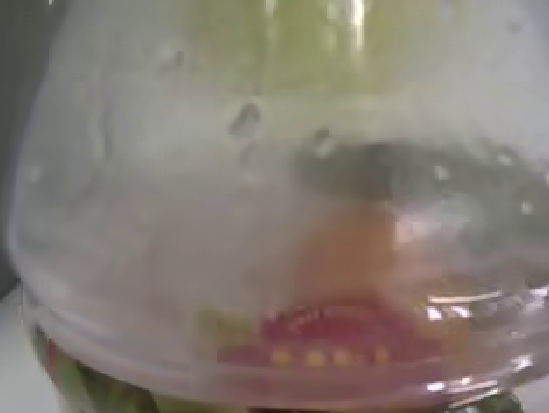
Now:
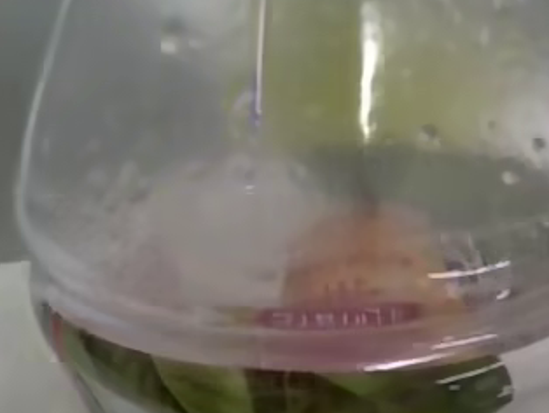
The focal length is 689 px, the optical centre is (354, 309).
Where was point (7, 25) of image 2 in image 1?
out of view
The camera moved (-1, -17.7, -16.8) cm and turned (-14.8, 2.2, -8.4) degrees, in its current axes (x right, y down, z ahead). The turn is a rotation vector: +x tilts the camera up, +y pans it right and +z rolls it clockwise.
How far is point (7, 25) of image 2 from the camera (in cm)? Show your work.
Match in image 1: out of view, so can't triangulate
Depth ~ 29.4 cm
